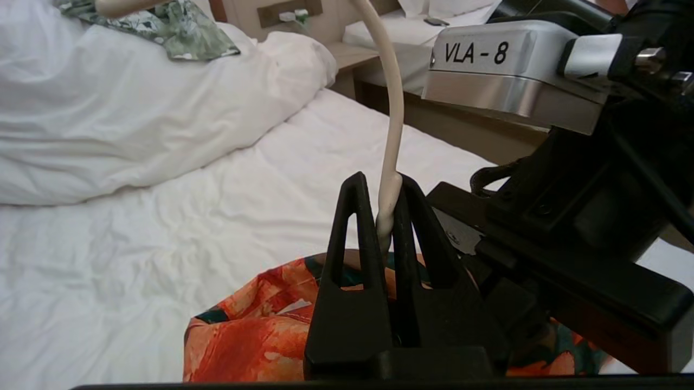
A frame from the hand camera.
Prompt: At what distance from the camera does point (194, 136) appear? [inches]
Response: The depth is 30.6 inches.

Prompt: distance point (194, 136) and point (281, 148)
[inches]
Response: I get 7.5 inches.

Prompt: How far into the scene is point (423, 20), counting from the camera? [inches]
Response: Around 66.5 inches.

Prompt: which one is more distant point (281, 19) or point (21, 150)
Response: The more distant is point (281, 19).

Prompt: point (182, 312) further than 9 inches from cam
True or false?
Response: true

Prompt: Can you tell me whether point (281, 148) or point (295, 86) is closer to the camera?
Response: It looks like point (281, 148) is nearer.

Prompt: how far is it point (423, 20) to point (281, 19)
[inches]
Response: I get 26.9 inches.

